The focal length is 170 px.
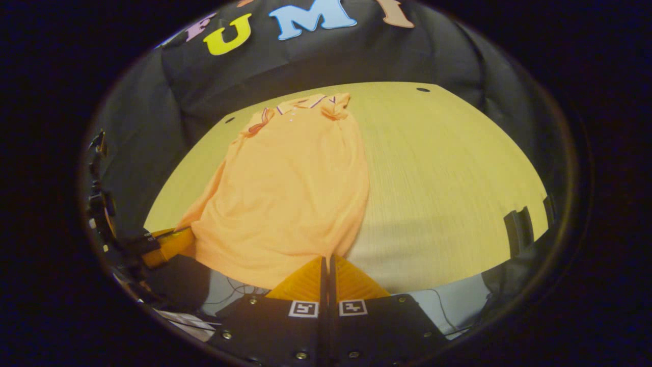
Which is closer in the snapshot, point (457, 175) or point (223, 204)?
point (457, 175)

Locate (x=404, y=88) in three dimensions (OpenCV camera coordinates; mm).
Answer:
(282, -411, 441)

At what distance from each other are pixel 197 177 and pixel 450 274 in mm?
516

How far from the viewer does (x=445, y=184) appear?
6.96 inches

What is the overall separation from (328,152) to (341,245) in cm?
16.9

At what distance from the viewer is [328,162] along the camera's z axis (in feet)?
0.808

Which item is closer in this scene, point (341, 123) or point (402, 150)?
point (402, 150)

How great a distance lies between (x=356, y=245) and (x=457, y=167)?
198 mm

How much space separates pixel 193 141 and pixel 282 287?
1192mm

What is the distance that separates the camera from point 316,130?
315 millimetres

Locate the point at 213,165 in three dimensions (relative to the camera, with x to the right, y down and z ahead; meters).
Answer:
(-0.283, -0.063, 0.332)

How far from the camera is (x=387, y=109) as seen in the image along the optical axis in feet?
1.099

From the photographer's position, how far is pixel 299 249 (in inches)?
6.29

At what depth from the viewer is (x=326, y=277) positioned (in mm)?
104

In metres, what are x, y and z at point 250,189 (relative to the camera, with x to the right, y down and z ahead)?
(-0.117, 0.003, 0.233)

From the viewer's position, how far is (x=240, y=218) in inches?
7.92

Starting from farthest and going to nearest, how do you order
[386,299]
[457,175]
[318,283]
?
1. [457,175]
2. [318,283]
3. [386,299]

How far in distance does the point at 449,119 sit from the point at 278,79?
683mm

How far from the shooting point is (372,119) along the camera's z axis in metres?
0.314

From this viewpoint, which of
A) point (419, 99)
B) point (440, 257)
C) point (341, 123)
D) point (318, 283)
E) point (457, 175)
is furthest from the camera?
point (419, 99)

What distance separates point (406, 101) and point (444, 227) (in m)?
0.397

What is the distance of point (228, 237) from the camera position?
0.180m

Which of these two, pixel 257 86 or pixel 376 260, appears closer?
pixel 376 260
